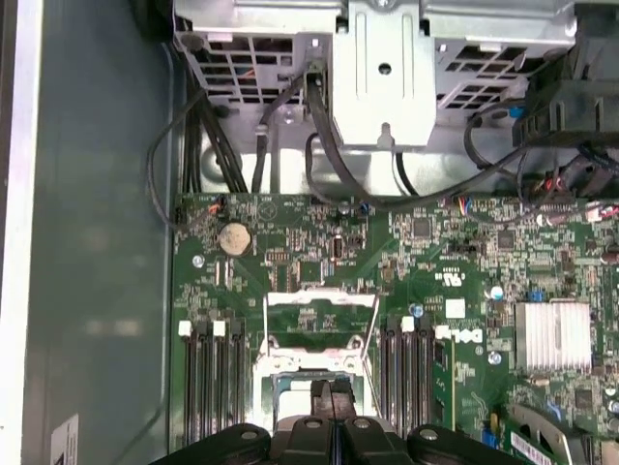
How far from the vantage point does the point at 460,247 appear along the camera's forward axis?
257mm

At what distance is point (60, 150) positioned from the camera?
0.129 m

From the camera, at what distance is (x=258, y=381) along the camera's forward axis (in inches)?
9.64

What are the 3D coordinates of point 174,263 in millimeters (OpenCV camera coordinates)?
(-87, 17, 248)

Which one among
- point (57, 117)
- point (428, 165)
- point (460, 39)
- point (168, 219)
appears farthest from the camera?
point (428, 165)

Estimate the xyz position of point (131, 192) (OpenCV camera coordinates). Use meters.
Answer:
(-0.088, -0.023, 0.190)

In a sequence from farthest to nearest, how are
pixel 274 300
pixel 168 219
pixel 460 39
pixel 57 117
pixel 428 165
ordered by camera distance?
pixel 428 165
pixel 274 300
pixel 168 219
pixel 460 39
pixel 57 117

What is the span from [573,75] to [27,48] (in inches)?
8.86

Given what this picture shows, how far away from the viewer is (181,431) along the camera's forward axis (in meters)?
0.240

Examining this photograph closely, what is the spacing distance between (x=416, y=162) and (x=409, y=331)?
0.389ft

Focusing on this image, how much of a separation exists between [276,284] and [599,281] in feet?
0.728

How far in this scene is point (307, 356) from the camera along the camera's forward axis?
24.2 centimetres

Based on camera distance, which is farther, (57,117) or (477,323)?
(477,323)

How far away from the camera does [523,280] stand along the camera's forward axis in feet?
0.849

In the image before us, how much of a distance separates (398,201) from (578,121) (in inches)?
4.05

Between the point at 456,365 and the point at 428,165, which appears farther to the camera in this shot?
the point at 428,165

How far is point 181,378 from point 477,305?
0.200 metres

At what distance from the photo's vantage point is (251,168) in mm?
271

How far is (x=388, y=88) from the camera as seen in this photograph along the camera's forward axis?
17.7 centimetres

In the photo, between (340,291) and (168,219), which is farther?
(340,291)

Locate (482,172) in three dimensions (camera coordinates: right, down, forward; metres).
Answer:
(0.112, -0.042, 0.246)

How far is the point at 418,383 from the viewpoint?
0.247 meters

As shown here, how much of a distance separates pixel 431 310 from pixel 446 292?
0.052ft
